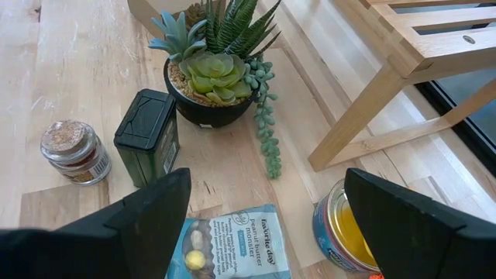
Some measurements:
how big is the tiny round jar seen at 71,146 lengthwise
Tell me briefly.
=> around 6.4 cm
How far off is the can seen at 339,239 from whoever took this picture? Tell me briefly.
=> I'd estimate 21.8 cm.
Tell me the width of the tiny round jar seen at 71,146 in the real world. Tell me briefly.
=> 4.2 cm wide.
